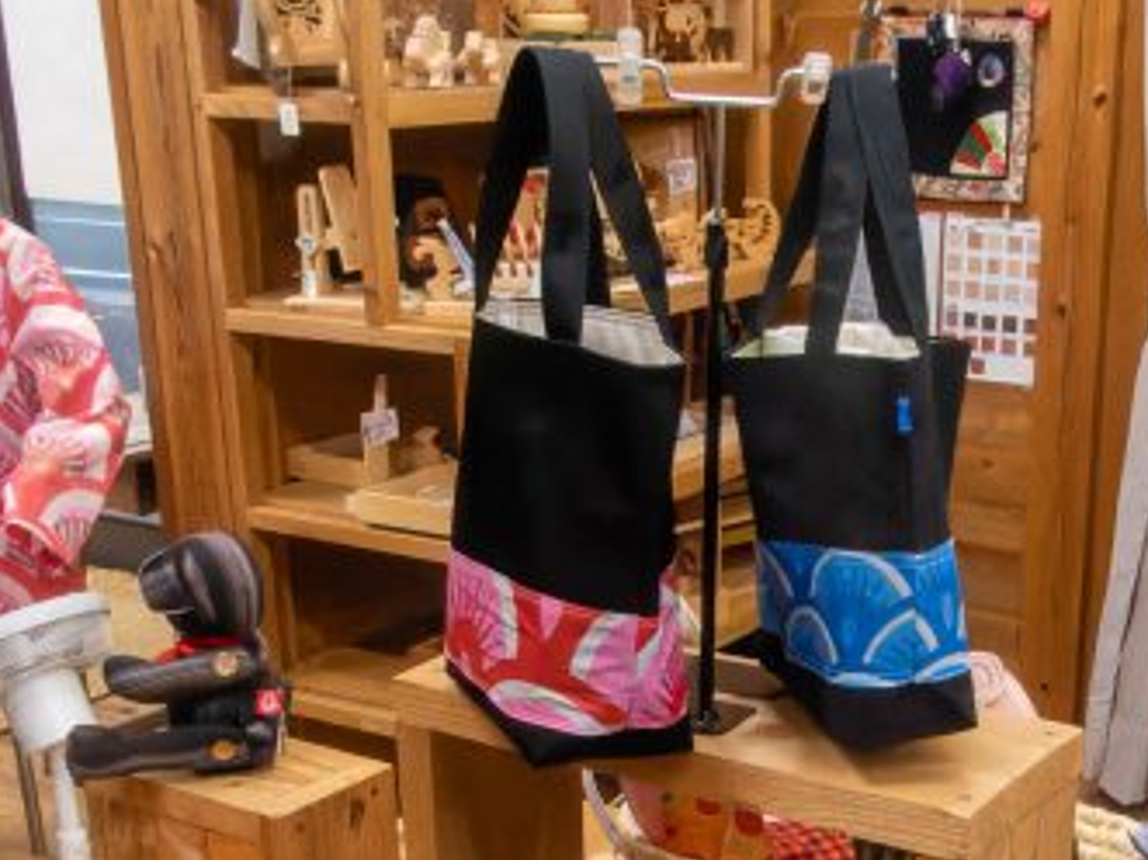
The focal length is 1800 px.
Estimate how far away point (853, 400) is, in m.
1.005
